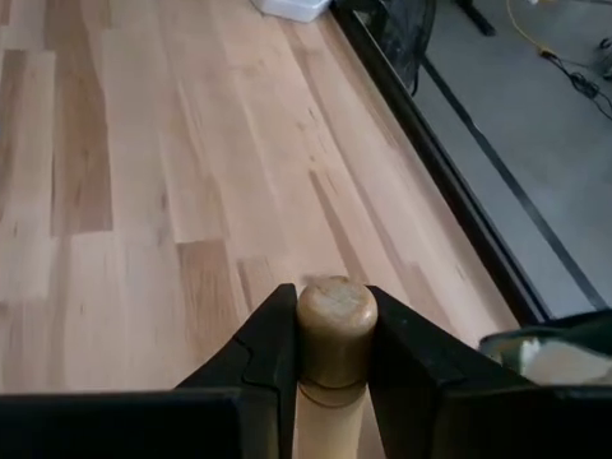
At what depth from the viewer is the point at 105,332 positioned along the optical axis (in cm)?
26.9

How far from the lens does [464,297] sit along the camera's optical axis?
0.37 m

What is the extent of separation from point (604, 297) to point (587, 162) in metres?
0.90

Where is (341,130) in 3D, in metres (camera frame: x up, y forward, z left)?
(0.109, 0.456, -0.038)

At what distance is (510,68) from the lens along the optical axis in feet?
8.62

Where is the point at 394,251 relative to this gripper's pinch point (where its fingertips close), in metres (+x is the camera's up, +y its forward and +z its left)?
(-0.002, 0.266, -0.072)

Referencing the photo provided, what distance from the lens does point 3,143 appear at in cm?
33.2

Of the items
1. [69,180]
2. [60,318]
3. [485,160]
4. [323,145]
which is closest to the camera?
[60,318]

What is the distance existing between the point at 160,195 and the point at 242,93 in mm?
170

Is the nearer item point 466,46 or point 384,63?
point 384,63

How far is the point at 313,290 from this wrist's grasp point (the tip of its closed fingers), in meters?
0.02

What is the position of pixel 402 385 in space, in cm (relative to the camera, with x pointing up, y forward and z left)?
(-2.7, 7.2, -1.7)

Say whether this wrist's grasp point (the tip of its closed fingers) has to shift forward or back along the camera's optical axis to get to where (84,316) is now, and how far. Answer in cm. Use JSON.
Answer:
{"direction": "forward", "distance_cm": 16.2}

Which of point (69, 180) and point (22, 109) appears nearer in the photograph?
point (69, 180)

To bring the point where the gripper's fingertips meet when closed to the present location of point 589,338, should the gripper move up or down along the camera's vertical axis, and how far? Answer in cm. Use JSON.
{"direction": "down", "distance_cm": 3.3}

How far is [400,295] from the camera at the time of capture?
0.35 metres

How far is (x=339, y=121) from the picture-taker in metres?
0.47

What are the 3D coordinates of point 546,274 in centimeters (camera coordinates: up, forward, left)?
(-17.8, 164.1, -94.7)

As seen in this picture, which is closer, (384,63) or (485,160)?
(384,63)

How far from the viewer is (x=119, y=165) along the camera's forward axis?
0.35m

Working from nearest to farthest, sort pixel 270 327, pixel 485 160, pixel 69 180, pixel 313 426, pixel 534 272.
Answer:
pixel 270 327, pixel 313 426, pixel 69 180, pixel 534 272, pixel 485 160

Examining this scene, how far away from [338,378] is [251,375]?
35 mm

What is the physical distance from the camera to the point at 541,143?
7.228ft

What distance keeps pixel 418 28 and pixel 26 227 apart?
1757 millimetres

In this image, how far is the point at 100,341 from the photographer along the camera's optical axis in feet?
0.87

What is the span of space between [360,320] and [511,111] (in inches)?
102.05

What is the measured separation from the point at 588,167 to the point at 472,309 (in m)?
2.31
